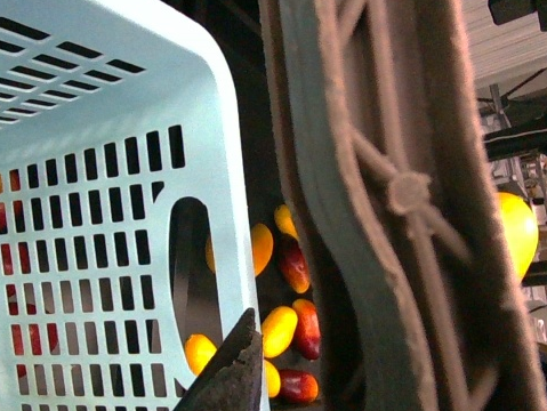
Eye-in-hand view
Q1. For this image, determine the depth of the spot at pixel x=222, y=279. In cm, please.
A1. Approximately 24.4 cm

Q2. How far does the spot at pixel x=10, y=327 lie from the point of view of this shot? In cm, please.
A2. Approximately 31.3 cm

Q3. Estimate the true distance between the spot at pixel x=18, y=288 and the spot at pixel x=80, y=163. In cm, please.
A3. Approximately 10.4 cm

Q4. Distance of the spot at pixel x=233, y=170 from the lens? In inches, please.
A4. Approximately 9.6 in

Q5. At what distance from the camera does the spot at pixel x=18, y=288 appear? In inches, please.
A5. Approximately 12.2 in

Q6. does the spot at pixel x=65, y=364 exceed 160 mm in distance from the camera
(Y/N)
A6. Y

